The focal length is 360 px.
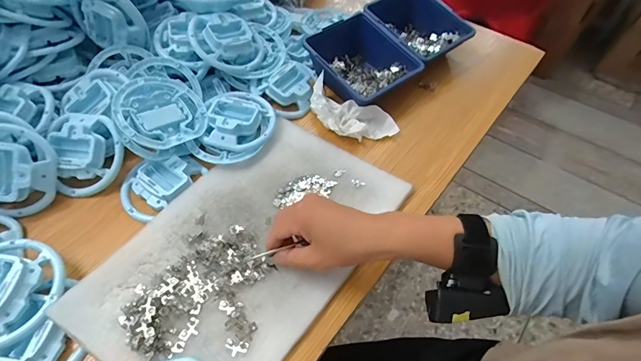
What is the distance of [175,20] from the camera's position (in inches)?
19.74

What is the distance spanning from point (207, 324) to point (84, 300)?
12.2cm

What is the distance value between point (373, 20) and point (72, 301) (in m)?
0.512

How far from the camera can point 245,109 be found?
0.473m

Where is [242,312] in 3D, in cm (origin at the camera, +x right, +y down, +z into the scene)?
(-7.7, 12.9, 35.4)

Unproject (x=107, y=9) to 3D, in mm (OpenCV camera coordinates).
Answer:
(-275, -221, 472)

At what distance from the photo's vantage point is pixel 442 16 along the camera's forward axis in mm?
575

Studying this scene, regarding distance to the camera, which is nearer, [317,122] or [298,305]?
[298,305]

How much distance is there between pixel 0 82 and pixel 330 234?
1.518 feet

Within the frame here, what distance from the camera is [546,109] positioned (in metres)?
1.458

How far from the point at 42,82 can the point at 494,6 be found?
1246 millimetres

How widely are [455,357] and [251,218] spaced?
0.984 feet

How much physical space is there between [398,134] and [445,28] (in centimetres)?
21.7

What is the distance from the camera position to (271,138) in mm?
480

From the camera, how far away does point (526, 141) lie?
4.503 ft

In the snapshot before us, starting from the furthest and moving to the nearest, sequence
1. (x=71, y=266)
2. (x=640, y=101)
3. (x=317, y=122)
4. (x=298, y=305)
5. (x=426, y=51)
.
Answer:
(x=640, y=101)
(x=426, y=51)
(x=317, y=122)
(x=71, y=266)
(x=298, y=305)

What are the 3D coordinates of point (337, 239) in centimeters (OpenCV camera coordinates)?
(1.5, 5.3, 32.4)

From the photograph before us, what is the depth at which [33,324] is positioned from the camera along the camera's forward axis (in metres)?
0.328

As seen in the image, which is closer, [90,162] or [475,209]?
[90,162]

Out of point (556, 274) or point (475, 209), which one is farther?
point (475, 209)

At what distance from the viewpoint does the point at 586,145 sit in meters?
1.350

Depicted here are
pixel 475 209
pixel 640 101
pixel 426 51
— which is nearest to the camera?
pixel 426 51

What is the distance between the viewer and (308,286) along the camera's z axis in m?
0.362
